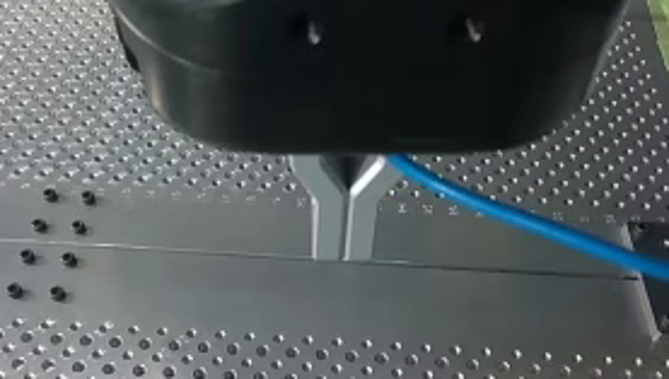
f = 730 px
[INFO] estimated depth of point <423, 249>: 55.5 centimetres
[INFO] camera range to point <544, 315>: 52.3 centimetres
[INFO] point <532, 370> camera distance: 49.3 centimetres
